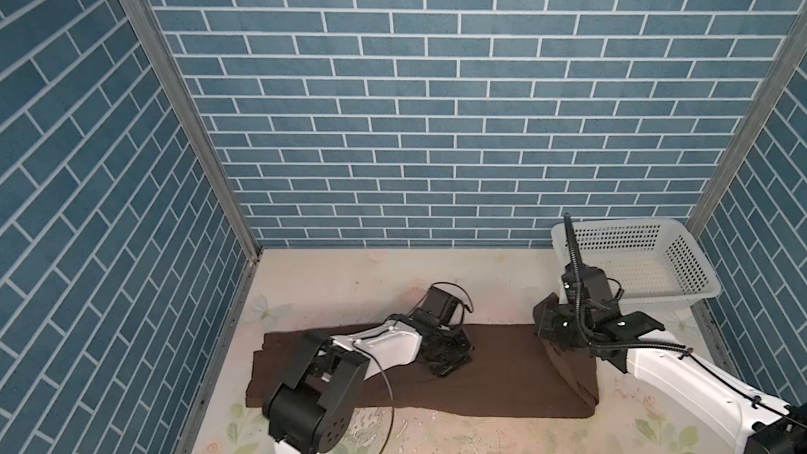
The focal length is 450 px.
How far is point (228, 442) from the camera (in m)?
0.899
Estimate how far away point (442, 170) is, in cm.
107.3
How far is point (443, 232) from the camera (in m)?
1.232
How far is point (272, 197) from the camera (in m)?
1.139
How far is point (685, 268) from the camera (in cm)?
112.1
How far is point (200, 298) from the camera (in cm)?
101.9
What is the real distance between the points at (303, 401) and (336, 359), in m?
0.065
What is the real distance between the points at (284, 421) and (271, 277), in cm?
73.6
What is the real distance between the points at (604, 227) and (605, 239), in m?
0.036
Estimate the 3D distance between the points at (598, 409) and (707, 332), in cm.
41.0
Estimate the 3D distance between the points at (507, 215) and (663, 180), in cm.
39.1
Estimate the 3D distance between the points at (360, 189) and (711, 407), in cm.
88.8
